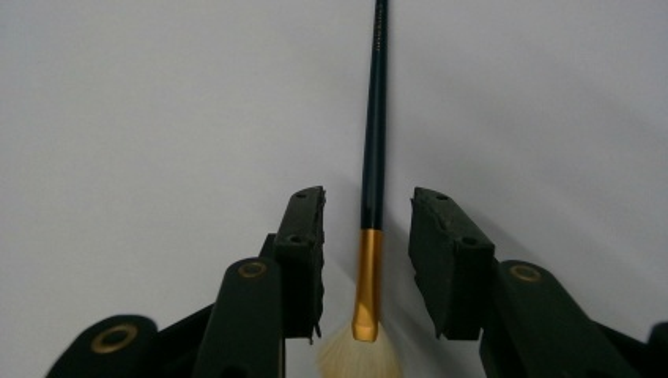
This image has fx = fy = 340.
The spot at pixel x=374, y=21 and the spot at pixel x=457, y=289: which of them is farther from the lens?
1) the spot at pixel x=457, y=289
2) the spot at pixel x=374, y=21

2)

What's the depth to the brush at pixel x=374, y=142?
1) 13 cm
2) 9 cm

1)

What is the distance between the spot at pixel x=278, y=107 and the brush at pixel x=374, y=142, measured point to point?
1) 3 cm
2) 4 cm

2)

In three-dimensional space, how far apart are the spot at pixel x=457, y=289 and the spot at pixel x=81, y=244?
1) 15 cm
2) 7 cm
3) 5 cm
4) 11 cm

1)

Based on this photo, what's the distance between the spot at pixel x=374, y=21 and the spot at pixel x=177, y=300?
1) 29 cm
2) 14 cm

2)

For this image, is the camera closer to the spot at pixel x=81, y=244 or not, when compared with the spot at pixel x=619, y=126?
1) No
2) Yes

1)

